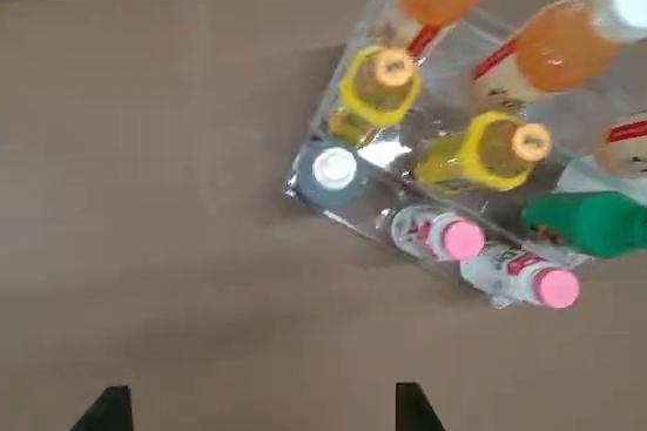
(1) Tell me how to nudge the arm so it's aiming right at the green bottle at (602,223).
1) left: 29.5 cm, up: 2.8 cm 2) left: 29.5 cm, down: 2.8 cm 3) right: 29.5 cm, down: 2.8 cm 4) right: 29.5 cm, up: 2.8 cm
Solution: 4) right: 29.5 cm, up: 2.8 cm
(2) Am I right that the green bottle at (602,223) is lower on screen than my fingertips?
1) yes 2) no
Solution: 2) no
